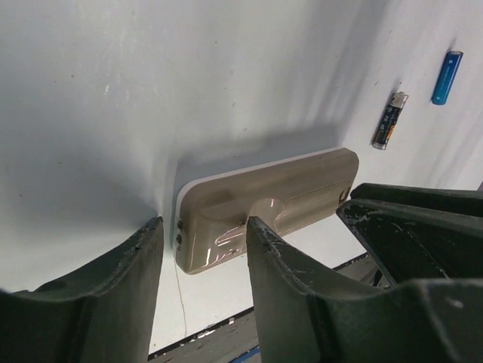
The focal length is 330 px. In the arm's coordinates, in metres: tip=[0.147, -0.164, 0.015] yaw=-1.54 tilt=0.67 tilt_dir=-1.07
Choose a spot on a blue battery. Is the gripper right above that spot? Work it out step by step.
Blue battery: pixel (453, 56)
Going straight down, the gripper lands at: (202, 223)
Gap right in the image ~ 0.249 m
Gap up in the image ~ 0.039 m
Image right, in the arm's axes = (cos(yaw), sin(yaw)) = (cos(-1.54), sin(-1.54)) = (0.031, -1.000)
Image up, in the arm's axes = (-sin(yaw), cos(yaw)) = (1.000, 0.031)
Move = gap right * image right + gap up * image up = 0.249 * (0.031, -1.000) + 0.039 * (1.000, 0.031) = (0.047, -0.248) m
Goal = tip + move = (0.147, -0.164) + (0.047, -0.248) = (0.194, -0.412) m
Length of the move = sqrt(0.047**2 + (-0.248)**2) = 0.252 m
Lined up (within 0.02 m)? 0.252 >= 0.02, so no
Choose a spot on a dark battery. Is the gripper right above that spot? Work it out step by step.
Dark battery: pixel (398, 98)
Going straight down, the gripper lands at: (202, 223)
Gap right in the image ~ 0.177 m
Gap up in the image ~ 0.020 m
Image right, in the arm's axes = (cos(yaw), sin(yaw)) = (cos(-1.54), sin(-1.54)) = (0.031, -1.000)
Image up, in the arm's axes = (-sin(yaw), cos(yaw)) = (1.000, 0.031)
Move = gap right * image right + gap up * image up = 0.177 * (0.031, -1.000) + 0.020 * (1.000, 0.031) = (0.025, -0.176) m
Goal = tip + move = (0.147, -0.164) + (0.025, -0.176) = (0.172, -0.340) m
Length of the move = sqrt(0.025**2 + (-0.176)**2) = 0.178 m
Lined up (within 0.02 m)? 0.178 >= 0.02, so no
